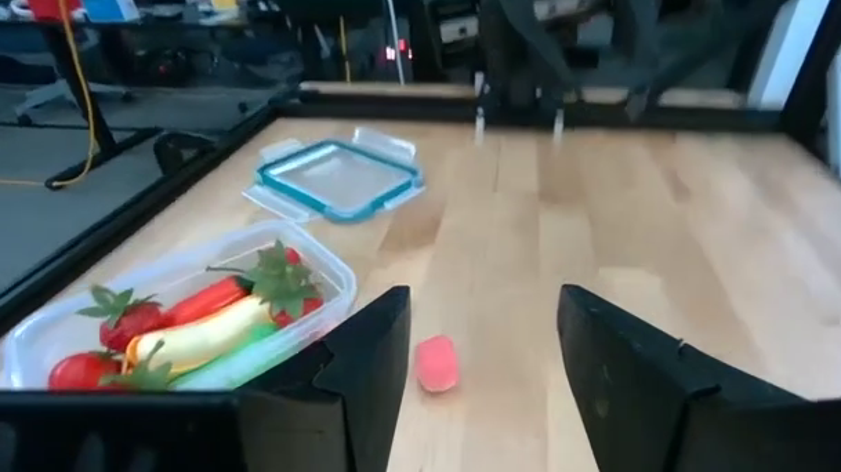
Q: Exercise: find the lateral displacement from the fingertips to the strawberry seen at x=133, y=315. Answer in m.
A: 0.197 metres left, more or less.
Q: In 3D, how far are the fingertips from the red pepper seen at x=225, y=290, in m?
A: The fingertips are 0.251 metres from the red pepper seen at x=225, y=290.
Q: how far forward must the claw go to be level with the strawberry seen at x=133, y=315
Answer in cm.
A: Something like 13.3 centimetres.
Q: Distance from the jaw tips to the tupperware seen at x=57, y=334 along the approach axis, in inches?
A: About 4.9 inches along the axis.
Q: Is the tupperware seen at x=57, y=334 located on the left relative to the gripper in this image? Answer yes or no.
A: yes
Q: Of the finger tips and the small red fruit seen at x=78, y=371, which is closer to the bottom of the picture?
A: The small red fruit seen at x=78, y=371 is closer to the bottom edge than the finger tips.
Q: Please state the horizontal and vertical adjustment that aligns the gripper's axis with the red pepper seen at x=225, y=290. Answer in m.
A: In the gripper's frame, pointing the fingers straight at the red pepper seen at x=225, y=290 calls for a shift of 0.160 metres left and 0.086 metres down.
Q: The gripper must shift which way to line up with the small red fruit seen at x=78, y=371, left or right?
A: Easy: left.
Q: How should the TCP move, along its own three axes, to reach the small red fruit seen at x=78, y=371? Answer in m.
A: In the gripper frame, the offset from the fingertips to the small red fruit seen at x=78, y=371 is 0.206 metres left, 0.095 metres down and 0.098 metres forward.
